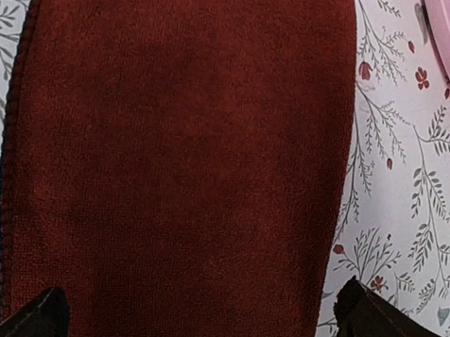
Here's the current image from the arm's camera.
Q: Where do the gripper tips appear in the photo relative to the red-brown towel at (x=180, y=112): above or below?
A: Below.
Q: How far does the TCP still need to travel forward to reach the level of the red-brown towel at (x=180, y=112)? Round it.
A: Approximately 2 in.
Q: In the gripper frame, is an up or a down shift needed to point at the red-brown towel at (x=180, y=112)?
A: Up.
